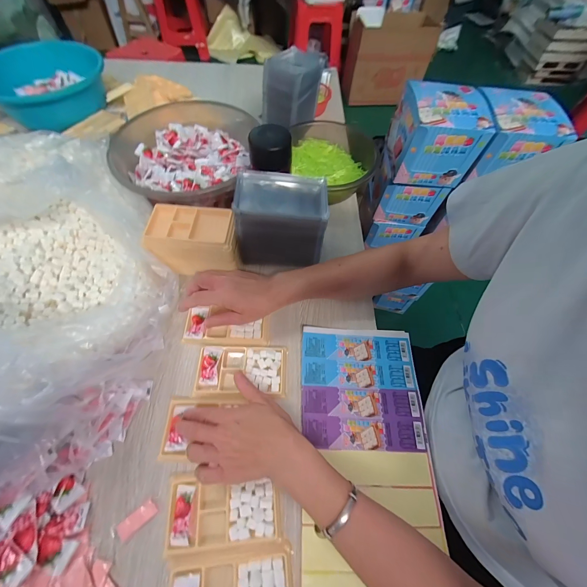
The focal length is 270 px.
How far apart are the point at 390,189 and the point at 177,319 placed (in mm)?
553

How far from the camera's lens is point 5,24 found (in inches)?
41.60

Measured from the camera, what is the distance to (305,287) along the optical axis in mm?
398

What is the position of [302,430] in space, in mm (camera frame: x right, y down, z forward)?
(12, 187, 369)

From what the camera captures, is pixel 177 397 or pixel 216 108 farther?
pixel 216 108

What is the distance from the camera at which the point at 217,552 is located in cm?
30.4

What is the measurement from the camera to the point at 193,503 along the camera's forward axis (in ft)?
1.06

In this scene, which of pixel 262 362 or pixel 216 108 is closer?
pixel 262 362

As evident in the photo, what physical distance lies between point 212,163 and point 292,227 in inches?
12.09

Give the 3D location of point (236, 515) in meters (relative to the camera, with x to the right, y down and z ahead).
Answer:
(-0.067, 0.263, 0.320)

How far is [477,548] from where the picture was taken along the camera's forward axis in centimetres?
32.3

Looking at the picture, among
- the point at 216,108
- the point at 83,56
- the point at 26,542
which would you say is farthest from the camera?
the point at 83,56

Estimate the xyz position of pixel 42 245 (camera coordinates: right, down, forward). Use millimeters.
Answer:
(-438, -84, 471)

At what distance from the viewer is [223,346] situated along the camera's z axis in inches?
16.84

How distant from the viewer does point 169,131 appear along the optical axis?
1.988 feet

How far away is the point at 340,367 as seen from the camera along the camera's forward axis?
0.41 metres

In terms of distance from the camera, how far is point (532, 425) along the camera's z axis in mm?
227

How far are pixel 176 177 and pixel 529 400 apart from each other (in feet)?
2.03

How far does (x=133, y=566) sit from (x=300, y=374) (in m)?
0.29

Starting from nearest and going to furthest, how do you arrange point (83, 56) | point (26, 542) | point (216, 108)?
point (26, 542) → point (216, 108) → point (83, 56)

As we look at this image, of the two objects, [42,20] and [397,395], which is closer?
[397,395]

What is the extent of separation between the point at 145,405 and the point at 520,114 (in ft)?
2.81

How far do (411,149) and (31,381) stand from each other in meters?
0.69
